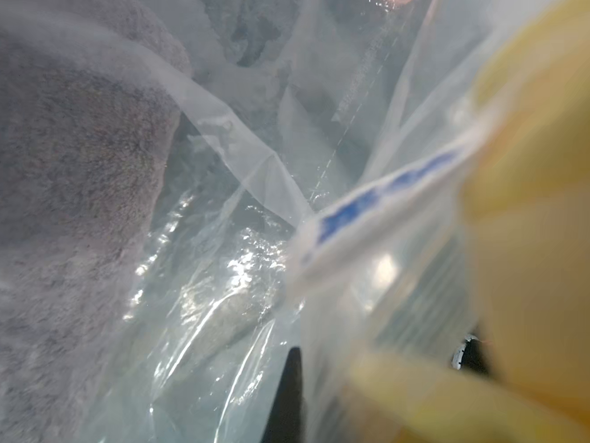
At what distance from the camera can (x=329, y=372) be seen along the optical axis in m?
0.105

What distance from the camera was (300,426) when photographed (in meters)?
0.069

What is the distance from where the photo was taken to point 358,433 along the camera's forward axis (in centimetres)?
8.9

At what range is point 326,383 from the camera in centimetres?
8.6

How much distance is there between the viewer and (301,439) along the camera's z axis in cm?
6.7
